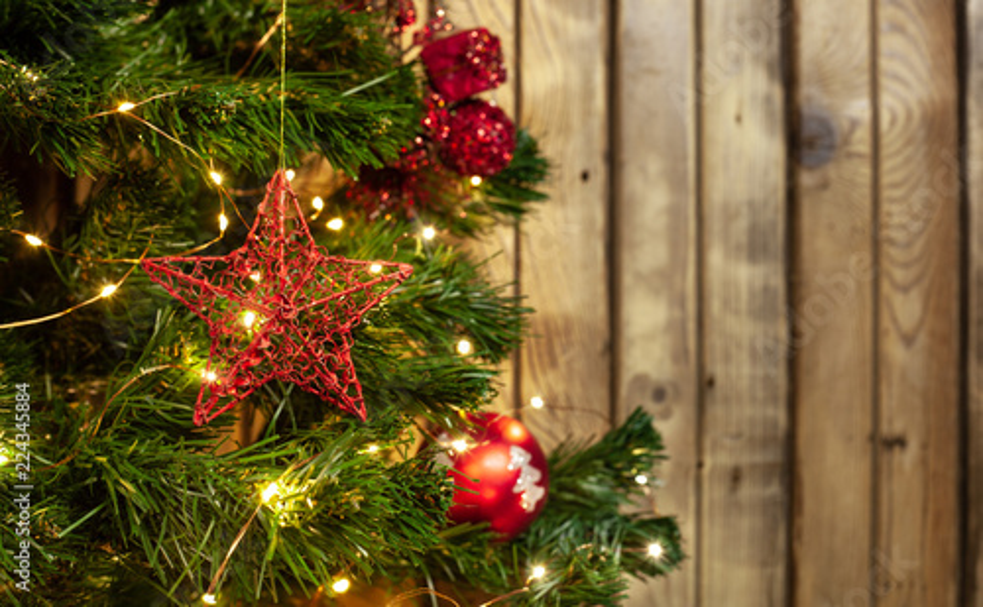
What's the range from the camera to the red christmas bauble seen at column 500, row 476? 512mm
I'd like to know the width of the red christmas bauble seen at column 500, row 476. 68mm
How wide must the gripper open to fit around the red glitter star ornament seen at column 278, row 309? 116mm
